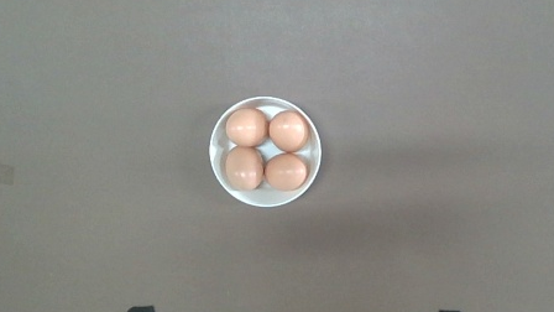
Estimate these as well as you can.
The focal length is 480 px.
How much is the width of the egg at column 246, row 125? About 43 mm
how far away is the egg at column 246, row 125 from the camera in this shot About 503 mm
